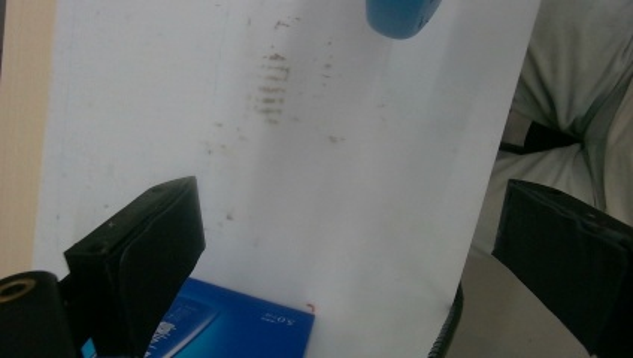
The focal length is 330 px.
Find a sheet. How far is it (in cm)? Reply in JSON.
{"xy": [373, 187], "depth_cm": 34.1}
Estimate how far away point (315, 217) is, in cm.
35.2
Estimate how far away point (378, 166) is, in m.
0.34
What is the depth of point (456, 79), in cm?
32.0
